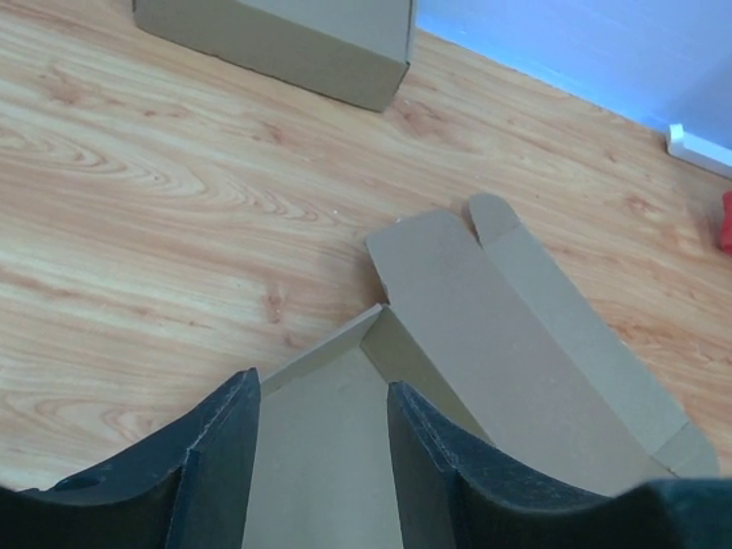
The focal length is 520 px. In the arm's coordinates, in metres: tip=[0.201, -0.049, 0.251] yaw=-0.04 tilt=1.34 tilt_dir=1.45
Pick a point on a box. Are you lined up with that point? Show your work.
Box: at (344, 49)
Going straight down, the gripper lands at: (213, 492)
Offset right in the picture ≈ 0.067 m
Offset up in the picture ≈ 0.397 m
Picture right, in the arm's axes = (cos(yaw), sin(yaw)) = (cos(-0.04), sin(-0.04)) = (0.999, -0.040)
Picture up, in the arm's axes = (-sin(yaw), cos(yaw)) = (0.040, 0.999)
Move = offset right × picture right + offset up × picture up = 0.067 × (0.999, -0.040) + 0.397 × (0.040, 0.999) = (0.083, 0.394) m
Goal = tip + move = (0.201, -0.049) + (0.083, 0.394) = (0.284, 0.345) m
Distance to move = √(0.083² + 0.394²) = 0.403 m
Lined up (within 0.02 m)? 0.403 ≥ 0.02, so no
